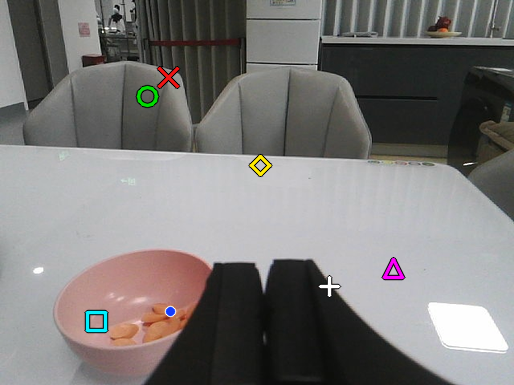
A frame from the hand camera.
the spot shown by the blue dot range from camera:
38 cm
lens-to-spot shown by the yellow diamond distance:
83 cm
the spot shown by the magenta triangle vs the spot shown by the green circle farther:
The spot shown by the green circle
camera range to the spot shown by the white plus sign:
10 cm
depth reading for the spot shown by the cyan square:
36 cm
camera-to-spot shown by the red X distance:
118 cm
